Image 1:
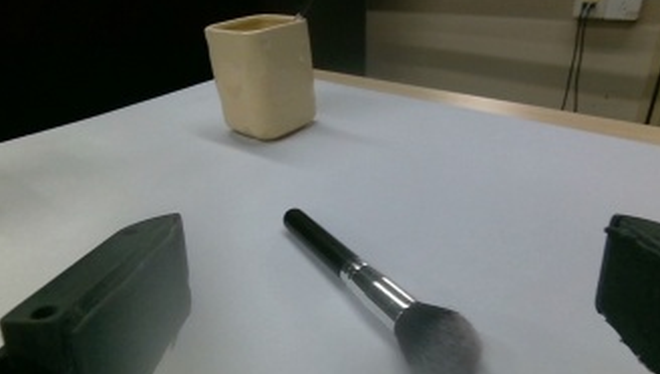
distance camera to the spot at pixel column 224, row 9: 107.5 cm.
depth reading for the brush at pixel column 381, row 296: 22.0 cm.
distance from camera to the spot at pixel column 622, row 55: 123.2 cm.
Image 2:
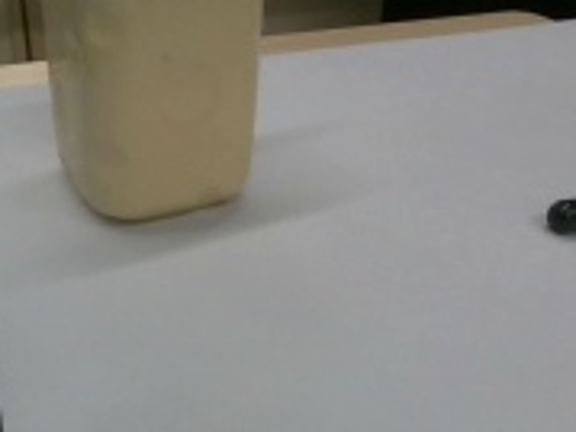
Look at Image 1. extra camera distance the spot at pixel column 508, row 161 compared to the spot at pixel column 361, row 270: 12.6 cm.
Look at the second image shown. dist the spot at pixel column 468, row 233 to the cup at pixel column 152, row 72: 16.8 cm.
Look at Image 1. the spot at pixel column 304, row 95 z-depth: 45.8 cm.
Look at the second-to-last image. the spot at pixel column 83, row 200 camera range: 37.9 cm.
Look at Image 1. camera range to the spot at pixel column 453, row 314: 18.8 cm.
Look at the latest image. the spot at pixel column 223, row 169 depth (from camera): 33.0 cm.
